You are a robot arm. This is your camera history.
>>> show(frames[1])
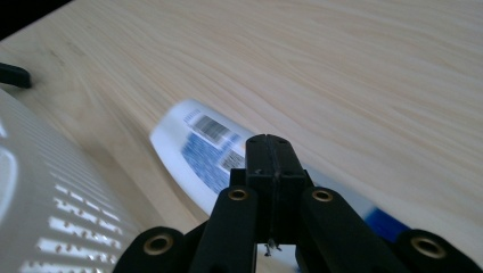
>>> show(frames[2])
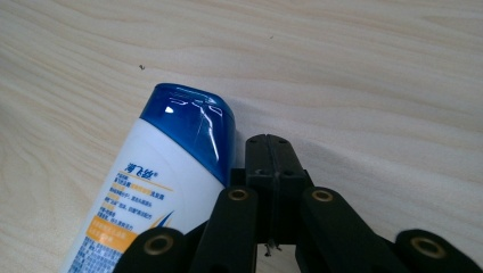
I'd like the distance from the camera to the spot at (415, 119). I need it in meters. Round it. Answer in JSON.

{"estimate_m": 0.12}

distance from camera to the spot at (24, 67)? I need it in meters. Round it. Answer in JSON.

{"estimate_m": 0.18}

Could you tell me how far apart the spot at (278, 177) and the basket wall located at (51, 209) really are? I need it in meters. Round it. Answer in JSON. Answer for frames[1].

{"estimate_m": 0.09}

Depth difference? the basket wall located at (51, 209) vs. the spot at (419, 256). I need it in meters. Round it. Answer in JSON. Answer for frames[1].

{"estimate_m": 0.05}

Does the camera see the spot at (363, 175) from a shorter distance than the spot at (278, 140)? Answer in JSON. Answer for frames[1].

{"estimate": false}

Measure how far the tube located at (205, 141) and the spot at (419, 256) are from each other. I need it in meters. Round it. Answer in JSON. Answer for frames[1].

{"estimate_m": 0.13}

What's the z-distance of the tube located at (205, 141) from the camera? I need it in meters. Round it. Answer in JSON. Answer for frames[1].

{"estimate_m": 0.16}

